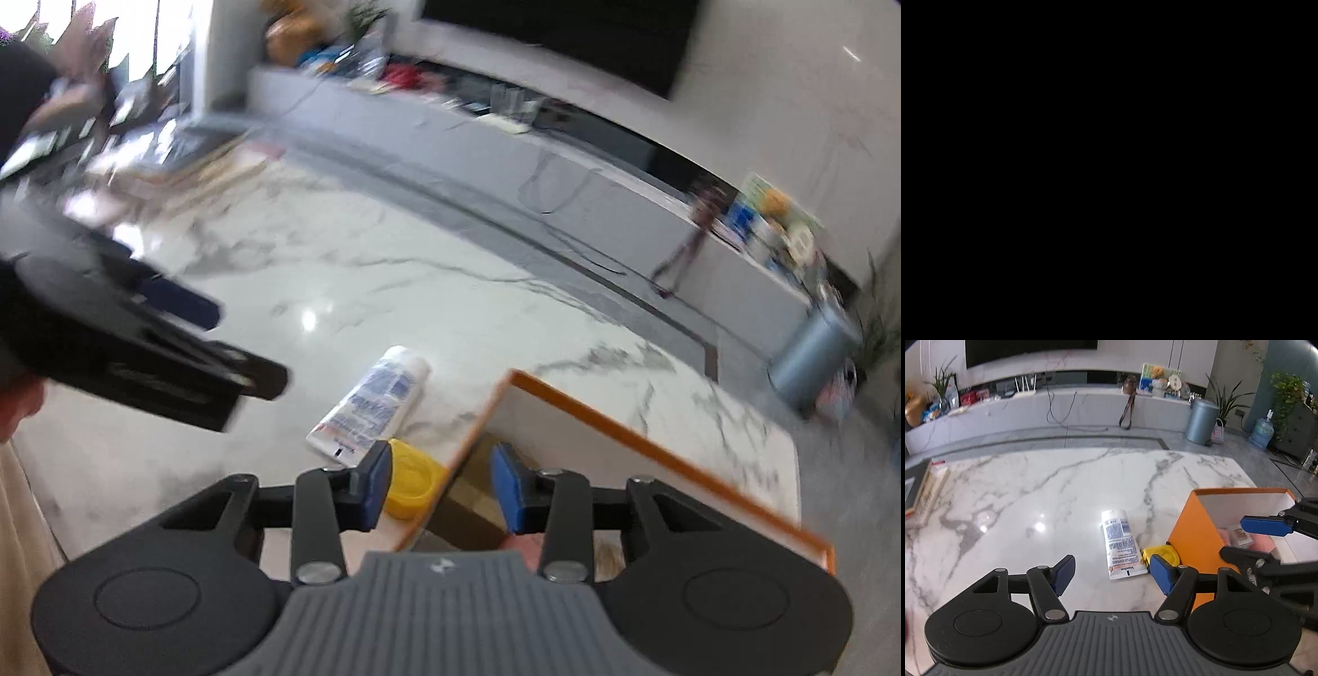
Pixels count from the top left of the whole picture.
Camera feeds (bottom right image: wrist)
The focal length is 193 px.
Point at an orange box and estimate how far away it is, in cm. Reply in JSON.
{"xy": [1196, 531], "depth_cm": 23.2}
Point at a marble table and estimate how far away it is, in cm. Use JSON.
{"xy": [1021, 500], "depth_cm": 35.6}
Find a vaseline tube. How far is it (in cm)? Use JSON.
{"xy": [1120, 545], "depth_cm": 28.7}
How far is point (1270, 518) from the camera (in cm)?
13.8
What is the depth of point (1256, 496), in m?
0.279
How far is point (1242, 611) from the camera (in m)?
0.049
